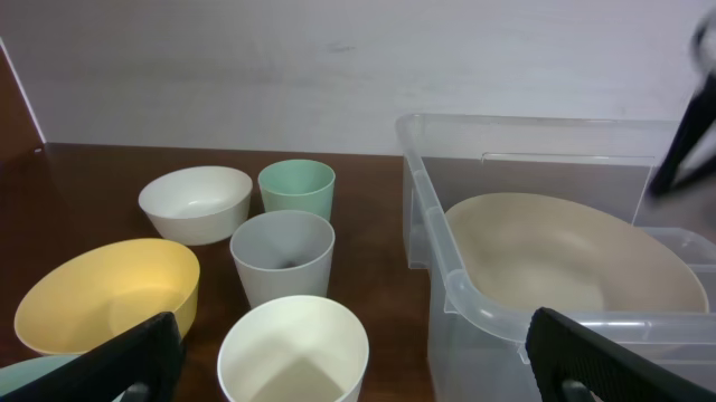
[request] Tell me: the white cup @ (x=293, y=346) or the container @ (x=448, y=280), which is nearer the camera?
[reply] The container
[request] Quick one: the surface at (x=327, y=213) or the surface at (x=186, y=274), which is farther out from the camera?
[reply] The surface at (x=327, y=213)
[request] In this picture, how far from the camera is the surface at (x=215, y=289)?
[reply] 34.1 cm
